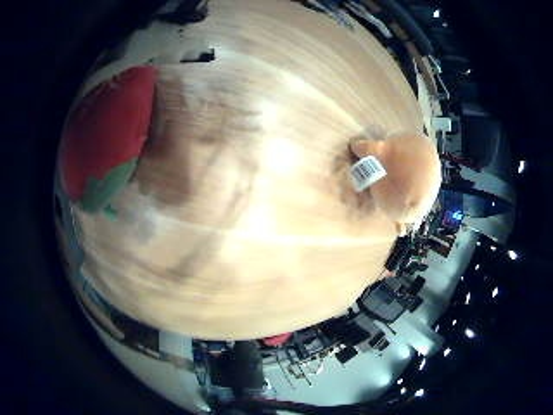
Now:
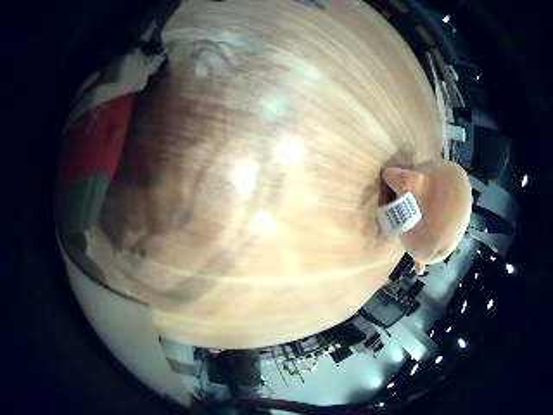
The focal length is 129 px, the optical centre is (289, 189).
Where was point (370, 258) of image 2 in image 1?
[357, 232]
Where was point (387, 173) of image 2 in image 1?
[355, 147]
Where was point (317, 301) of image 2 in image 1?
[311, 276]
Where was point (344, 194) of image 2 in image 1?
[317, 161]
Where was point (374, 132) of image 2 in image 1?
[338, 115]
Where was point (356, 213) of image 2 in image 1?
[331, 179]
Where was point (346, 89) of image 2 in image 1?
[310, 84]
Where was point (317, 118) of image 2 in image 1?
[288, 107]
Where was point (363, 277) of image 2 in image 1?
[355, 254]
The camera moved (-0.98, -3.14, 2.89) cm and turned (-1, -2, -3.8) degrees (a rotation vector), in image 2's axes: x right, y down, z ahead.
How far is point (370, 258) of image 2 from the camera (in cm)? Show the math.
In image 1: (357, 232)
Lens distortion: too large to triangulate
Depth: about 16.5 cm
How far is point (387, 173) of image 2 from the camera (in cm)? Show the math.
In image 1: (355, 147)
Lens distortion: too large to triangulate
Depth: about 10.5 cm
